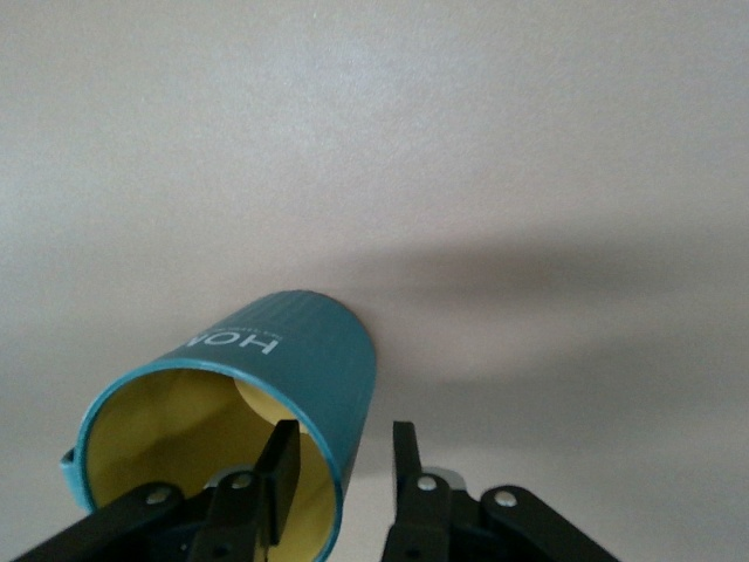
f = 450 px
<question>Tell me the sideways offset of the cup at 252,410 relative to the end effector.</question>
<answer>5.2 centimeters to the left</answer>
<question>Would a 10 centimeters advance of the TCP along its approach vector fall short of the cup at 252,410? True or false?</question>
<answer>False</answer>
